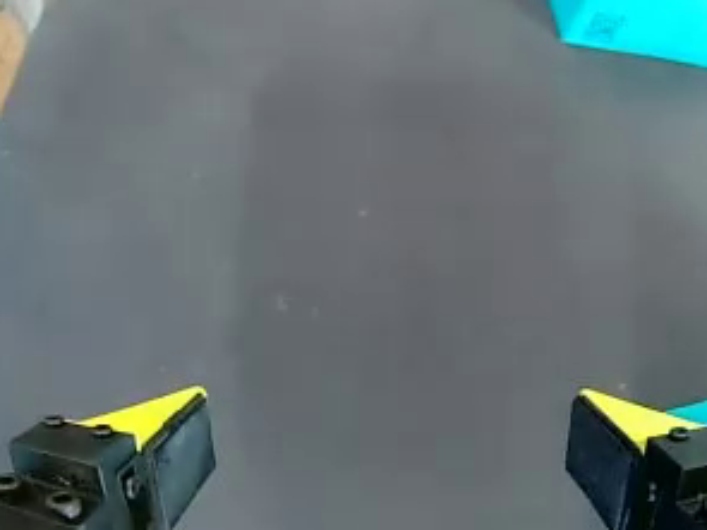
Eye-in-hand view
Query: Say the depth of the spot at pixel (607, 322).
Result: Around 40.9 cm
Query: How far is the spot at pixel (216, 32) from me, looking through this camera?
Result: Around 48.9 cm
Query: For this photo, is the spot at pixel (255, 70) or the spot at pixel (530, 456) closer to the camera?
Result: The spot at pixel (530, 456)
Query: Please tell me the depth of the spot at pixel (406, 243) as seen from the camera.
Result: Around 42.7 cm
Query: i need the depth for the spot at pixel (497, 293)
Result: Around 41.5 cm
